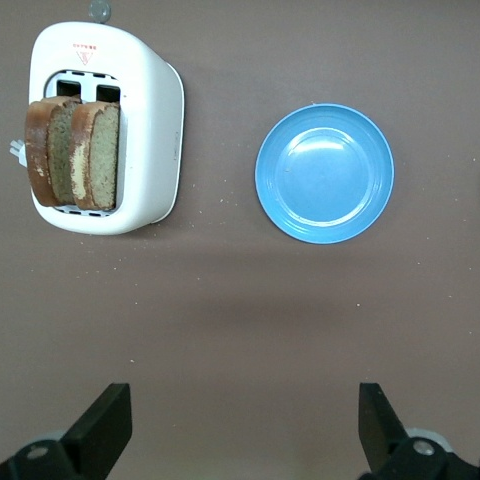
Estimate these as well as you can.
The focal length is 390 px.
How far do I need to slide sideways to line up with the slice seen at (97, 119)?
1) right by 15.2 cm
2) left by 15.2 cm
2
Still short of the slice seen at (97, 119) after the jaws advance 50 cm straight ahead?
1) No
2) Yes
1
